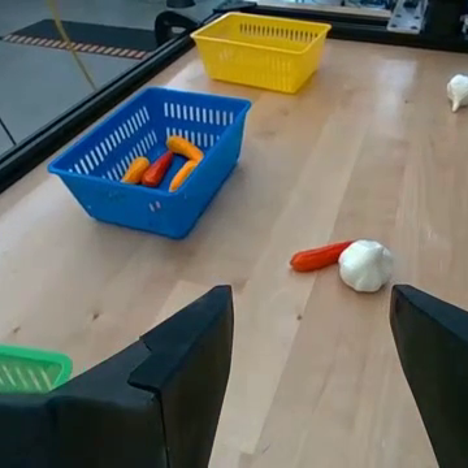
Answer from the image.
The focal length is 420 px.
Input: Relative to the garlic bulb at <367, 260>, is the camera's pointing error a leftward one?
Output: yes
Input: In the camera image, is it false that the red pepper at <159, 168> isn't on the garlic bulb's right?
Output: no
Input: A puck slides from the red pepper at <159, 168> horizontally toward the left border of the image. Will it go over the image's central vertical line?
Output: no
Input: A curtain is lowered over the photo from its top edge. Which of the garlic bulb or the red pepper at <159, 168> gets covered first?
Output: the red pepper
